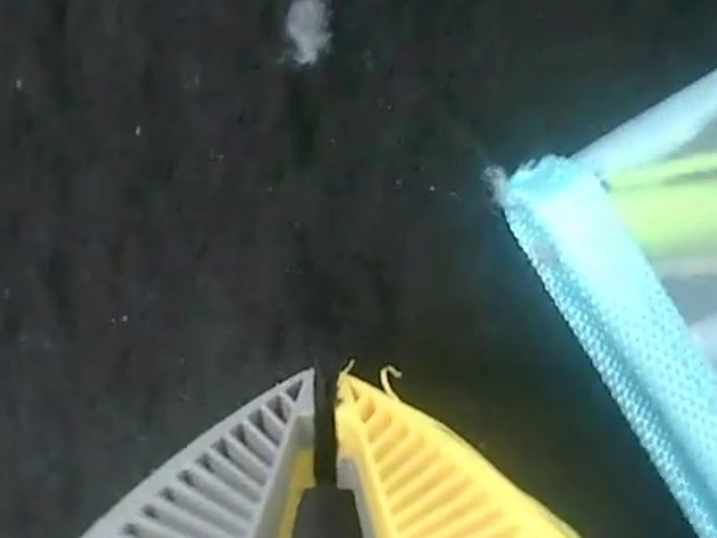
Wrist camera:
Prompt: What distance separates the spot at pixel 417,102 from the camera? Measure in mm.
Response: 137 millimetres

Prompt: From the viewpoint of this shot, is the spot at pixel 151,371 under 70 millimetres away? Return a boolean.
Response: false

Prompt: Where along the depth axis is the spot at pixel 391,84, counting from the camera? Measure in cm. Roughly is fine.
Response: 14 centimetres

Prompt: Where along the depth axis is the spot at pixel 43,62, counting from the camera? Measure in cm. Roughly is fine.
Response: 15 centimetres

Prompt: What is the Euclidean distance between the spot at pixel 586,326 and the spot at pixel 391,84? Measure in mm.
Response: 58 millimetres

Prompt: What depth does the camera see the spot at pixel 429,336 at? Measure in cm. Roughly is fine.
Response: 13 centimetres

